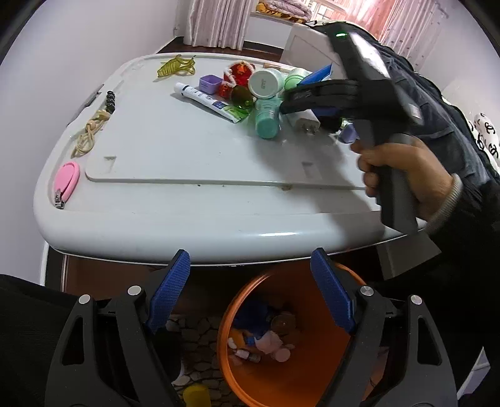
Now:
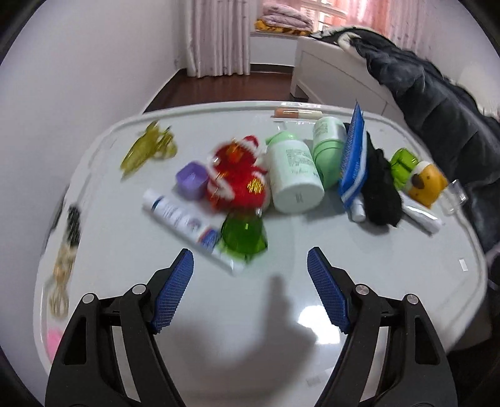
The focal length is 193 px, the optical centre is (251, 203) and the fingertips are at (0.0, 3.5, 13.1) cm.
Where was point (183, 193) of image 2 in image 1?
[202, 88]
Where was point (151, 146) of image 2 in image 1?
[178, 66]
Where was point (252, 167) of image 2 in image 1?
[249, 76]
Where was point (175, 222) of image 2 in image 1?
[198, 95]
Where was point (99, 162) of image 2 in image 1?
[129, 75]
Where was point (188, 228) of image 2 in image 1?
[206, 98]
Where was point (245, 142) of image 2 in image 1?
[249, 64]
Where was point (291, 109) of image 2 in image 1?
[276, 65]
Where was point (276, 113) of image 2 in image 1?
[264, 65]
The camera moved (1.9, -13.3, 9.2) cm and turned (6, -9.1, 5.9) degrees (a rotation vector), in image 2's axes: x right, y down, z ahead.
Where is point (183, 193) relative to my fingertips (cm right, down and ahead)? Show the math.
In image 1: (202, 88)
Lens distortion: too large to triangulate
Depth: about 19.0 cm
Right of the camera: about -7.0 cm
Down from the camera: about -1.0 cm
Offset = (right, down, depth) - fingertips = (-7.0, -1.0, 19.0) - (0.0, 3.5, 13.1) = (-7.0, -4.5, 5.9) cm
Would closing now pinch that exact spot? no
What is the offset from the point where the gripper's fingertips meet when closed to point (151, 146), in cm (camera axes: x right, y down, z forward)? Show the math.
In image 1: (178, 66)
Lens distortion: too large to triangulate
Depth: about 21.8 cm
Right of the camera: about -13.0 cm
Down from the camera: about -7.3 cm
Offset = (right, down, depth) - fingertips = (-13.0, -7.3, 21.8) - (0.0, 3.5, 13.1) = (-13.0, -10.8, 8.7) cm
Would closing now pinch that exact spot? no
